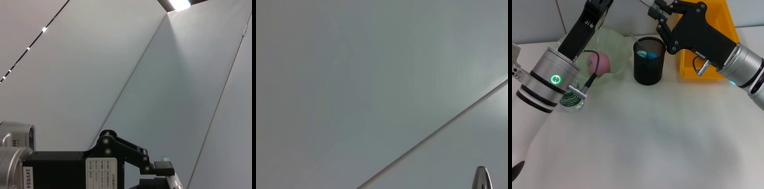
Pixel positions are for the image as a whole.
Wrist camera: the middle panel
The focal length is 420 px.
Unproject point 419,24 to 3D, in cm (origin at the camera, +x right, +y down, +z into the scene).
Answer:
(4.0, -7.5, 45.4)

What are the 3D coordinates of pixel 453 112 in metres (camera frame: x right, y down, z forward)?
(0.098, 0.025, 0.586)

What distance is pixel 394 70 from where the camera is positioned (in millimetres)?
464

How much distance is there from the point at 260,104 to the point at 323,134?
86 millimetres

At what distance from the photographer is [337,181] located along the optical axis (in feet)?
1.590

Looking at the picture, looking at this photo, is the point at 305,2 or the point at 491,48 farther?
the point at 491,48

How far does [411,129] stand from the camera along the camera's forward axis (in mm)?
535

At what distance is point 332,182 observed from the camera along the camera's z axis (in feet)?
1.578

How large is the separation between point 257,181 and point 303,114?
0.077m

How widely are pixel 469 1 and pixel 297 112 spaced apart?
0.785 ft

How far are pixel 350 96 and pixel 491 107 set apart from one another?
0.301m

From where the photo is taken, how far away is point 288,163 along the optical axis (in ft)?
1.384

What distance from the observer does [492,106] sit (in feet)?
2.166

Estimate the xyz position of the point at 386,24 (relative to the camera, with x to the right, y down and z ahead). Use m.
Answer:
(0.005, -0.070, 0.424)

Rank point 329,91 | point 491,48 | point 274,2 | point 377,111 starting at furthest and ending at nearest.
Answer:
point 491,48 > point 377,111 > point 329,91 > point 274,2

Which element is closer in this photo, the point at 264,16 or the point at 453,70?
the point at 264,16

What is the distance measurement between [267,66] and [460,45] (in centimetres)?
25.6

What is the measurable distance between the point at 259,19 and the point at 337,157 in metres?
0.189

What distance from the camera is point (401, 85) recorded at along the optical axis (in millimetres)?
483

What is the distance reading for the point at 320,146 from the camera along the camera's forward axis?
442mm

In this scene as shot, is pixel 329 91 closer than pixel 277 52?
No

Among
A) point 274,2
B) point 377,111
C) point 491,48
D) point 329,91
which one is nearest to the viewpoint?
point 274,2

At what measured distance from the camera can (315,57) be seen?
388 millimetres
